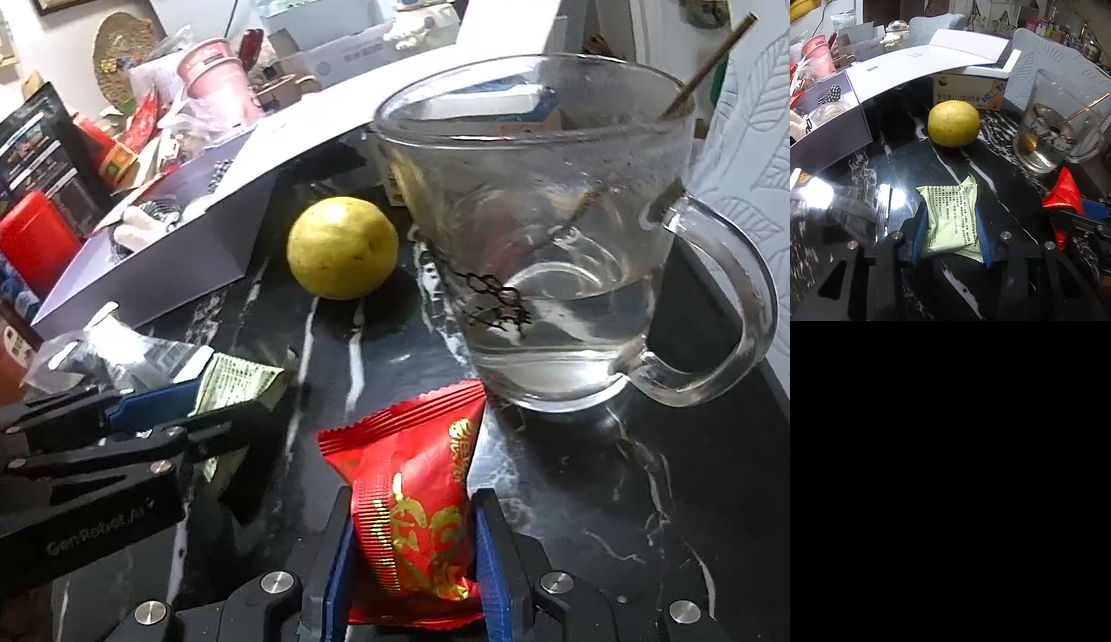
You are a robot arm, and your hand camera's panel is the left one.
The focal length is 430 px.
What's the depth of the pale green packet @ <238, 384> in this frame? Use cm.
19.2
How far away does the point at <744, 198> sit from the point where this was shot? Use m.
0.333
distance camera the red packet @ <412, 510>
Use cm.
9.5
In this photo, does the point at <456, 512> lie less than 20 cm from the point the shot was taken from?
Yes.
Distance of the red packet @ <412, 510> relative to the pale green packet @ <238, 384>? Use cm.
12.5
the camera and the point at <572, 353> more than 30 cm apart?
No.
